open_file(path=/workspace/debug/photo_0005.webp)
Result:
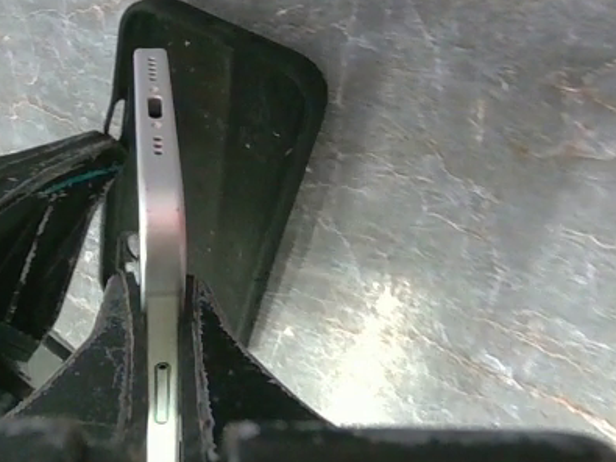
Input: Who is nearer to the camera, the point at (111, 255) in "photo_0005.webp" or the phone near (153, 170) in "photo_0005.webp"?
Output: the phone near (153, 170) in "photo_0005.webp"
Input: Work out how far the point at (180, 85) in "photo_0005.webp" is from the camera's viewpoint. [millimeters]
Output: 234 millimetres
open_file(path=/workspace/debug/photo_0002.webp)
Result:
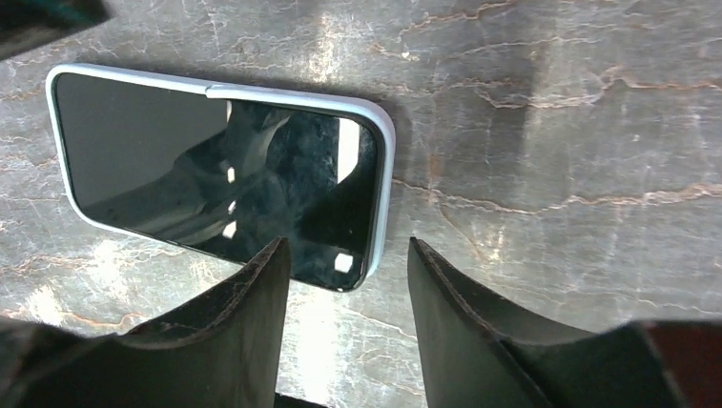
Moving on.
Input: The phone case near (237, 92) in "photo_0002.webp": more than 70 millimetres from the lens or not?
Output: yes
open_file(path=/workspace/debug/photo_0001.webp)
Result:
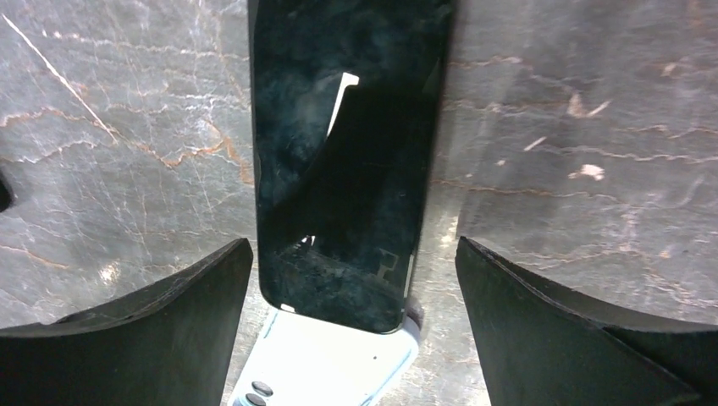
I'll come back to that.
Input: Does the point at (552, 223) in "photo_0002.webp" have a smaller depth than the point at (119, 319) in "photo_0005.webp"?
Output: no
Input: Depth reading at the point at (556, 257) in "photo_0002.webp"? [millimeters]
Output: 160 millimetres
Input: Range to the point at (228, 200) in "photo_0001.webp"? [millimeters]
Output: 179 millimetres
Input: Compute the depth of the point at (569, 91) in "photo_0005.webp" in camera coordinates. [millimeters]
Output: 172 millimetres
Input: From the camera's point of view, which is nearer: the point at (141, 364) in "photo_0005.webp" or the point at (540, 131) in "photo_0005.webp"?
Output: the point at (141, 364) in "photo_0005.webp"
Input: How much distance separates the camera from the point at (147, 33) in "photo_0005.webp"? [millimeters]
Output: 233 millimetres
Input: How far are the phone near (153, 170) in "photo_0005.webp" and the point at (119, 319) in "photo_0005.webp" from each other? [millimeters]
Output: 26 millimetres
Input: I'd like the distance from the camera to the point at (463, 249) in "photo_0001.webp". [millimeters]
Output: 139 millimetres
